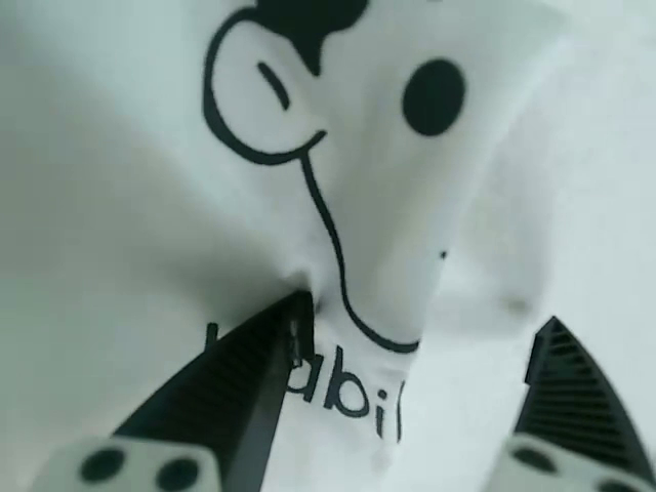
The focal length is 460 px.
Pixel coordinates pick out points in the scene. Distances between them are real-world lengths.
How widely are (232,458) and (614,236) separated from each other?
0.096 meters

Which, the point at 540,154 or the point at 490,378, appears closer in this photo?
the point at 540,154

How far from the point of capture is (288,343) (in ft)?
0.381

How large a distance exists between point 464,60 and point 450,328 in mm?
66

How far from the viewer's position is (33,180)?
10.7 centimetres

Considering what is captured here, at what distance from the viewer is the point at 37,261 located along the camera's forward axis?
0.116m

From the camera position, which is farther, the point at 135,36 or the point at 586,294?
the point at 586,294

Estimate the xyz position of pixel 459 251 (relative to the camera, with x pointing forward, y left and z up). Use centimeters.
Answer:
(11.3, -3.0, -0.1)

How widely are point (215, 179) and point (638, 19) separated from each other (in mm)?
93

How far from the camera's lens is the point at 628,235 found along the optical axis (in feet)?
0.355

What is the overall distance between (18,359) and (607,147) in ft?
0.524

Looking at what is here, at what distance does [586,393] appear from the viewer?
9.2cm

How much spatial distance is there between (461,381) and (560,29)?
3.53 inches

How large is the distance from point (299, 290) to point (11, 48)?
3.27 inches

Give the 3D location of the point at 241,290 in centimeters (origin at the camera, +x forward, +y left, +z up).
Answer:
(12.3, 2.6, -1.2)

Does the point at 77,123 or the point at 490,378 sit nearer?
the point at 77,123

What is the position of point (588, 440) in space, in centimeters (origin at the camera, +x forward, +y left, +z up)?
(8.2, -4.4, -3.4)

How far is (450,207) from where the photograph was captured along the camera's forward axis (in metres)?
0.109

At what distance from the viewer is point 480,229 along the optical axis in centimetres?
11.1

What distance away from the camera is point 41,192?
0.108 m

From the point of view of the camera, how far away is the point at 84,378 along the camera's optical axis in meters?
0.132
